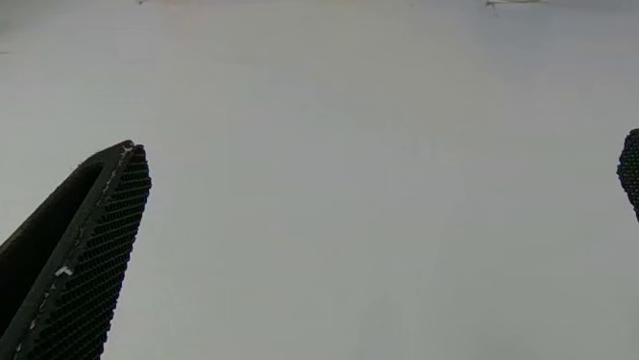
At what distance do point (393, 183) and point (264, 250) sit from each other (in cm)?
8.0

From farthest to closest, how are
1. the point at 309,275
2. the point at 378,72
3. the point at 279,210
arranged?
1. the point at 378,72
2. the point at 279,210
3. the point at 309,275

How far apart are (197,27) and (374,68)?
153mm

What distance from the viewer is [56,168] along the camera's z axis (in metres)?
0.353

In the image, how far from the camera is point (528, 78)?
41.1 cm

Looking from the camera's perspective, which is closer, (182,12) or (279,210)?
(279,210)

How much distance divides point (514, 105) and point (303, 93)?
0.439 ft

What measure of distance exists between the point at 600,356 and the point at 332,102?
219mm

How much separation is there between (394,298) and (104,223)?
0.608 ft

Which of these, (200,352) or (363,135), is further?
(363,135)

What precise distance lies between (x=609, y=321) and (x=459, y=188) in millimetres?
101

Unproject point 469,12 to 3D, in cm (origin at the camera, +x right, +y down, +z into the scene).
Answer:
(11.9, -13.2, 49.3)

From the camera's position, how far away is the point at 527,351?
24.5cm

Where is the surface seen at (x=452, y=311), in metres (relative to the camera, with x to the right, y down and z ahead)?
(0.056, 0.055, 0.263)

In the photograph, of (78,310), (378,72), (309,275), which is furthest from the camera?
(378,72)

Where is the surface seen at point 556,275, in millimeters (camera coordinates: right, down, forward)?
(106, 43, 275)

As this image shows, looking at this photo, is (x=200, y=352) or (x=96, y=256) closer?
(x=96, y=256)

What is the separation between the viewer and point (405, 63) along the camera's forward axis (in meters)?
0.434

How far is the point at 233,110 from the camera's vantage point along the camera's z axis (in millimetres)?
393

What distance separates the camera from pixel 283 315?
0.872ft

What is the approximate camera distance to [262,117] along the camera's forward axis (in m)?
0.385

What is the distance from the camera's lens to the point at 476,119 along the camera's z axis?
37.5cm

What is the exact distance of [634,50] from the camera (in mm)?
435
